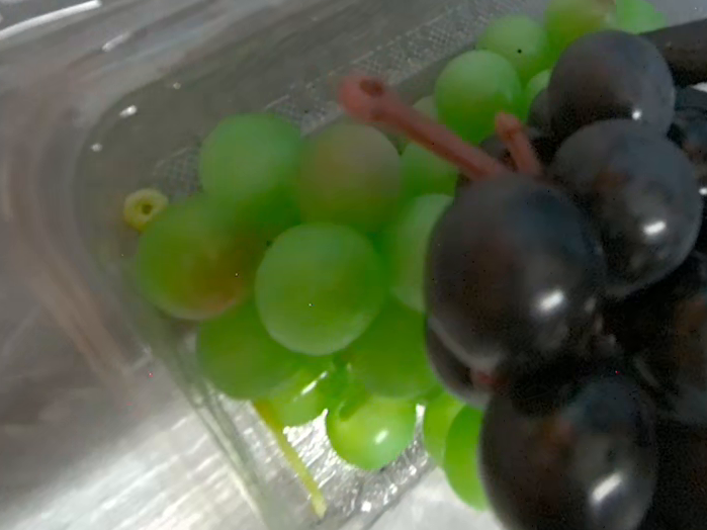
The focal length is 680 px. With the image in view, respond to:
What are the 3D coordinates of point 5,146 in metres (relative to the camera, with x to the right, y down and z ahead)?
(-0.058, -0.022, 0.145)

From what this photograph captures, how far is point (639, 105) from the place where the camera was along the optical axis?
0.288 ft

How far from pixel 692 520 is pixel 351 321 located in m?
0.057

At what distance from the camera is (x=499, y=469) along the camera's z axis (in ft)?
0.248

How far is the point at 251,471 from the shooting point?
0.551 feet

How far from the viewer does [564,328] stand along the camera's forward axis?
0.234 ft

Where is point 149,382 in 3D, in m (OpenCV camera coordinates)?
(-0.037, 0.020, 0.159)

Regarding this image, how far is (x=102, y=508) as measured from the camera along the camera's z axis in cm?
15.9

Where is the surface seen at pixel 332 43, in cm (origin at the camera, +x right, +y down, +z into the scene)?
(-0.5, -4.8, 16.2)

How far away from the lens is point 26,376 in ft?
0.496

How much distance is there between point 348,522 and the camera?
178 mm

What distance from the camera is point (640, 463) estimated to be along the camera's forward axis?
0.235ft

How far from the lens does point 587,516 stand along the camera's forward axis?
2.78 inches
